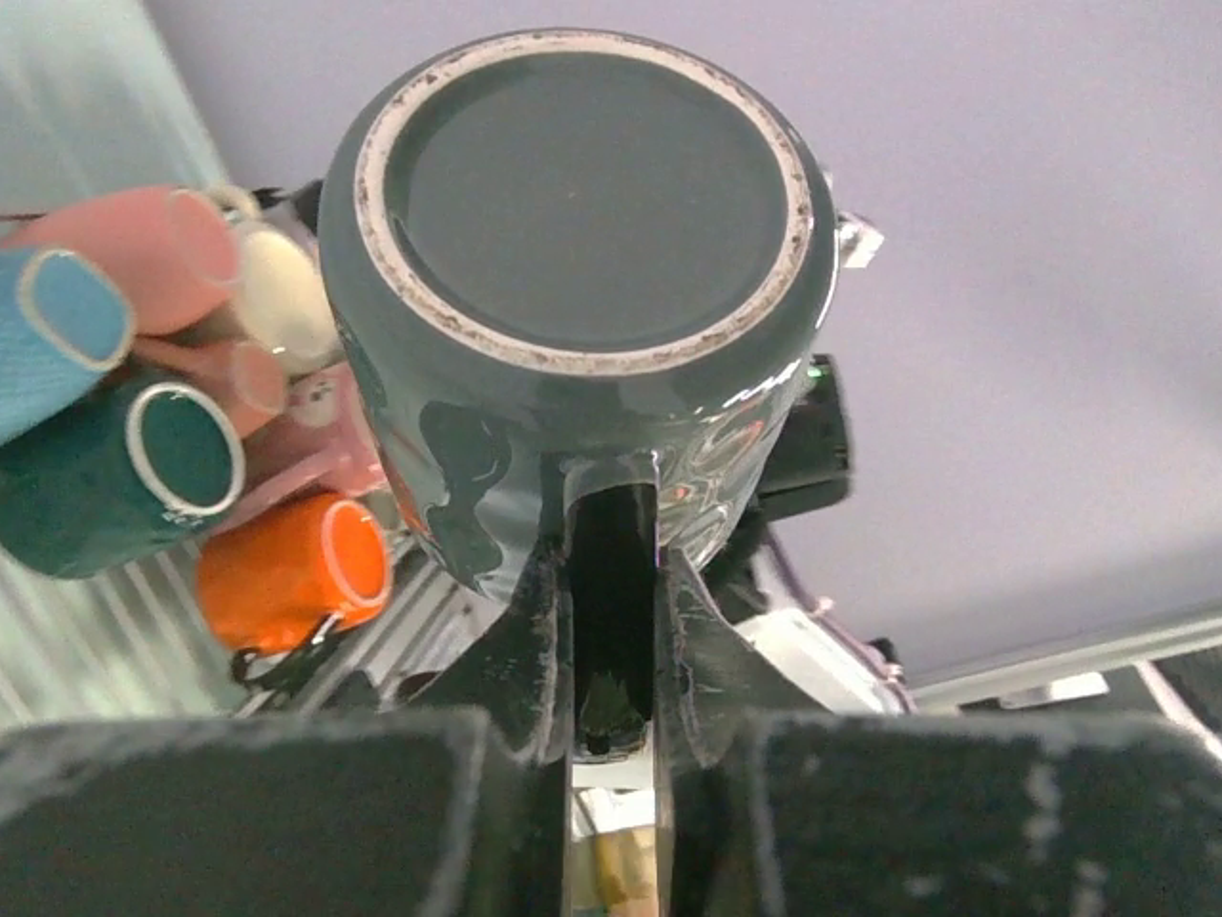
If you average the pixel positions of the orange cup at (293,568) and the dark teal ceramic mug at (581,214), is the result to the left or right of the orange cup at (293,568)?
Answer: right
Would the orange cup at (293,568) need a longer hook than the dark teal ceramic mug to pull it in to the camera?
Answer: yes
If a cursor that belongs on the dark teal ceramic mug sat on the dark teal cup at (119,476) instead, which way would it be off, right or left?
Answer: left
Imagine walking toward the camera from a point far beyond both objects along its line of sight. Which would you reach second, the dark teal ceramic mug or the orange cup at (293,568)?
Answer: the dark teal ceramic mug
